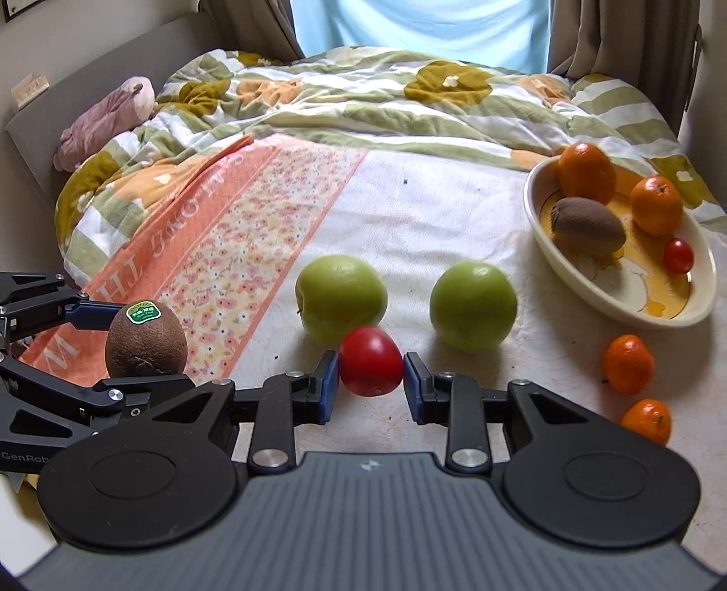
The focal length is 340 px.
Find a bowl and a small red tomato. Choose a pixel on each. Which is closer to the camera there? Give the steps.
Bowl: at (614, 288), depth ≈ 21.0 cm
Small red tomato: at (369, 364), depth ≈ 13.2 cm
Compare the depths: 13.2 < 21.0
Closer to the camera: small red tomato
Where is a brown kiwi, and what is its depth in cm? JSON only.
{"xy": [145, 341], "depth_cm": 13.7}
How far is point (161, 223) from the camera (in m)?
0.290
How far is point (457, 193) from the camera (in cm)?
30.2
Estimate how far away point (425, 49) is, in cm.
122.5
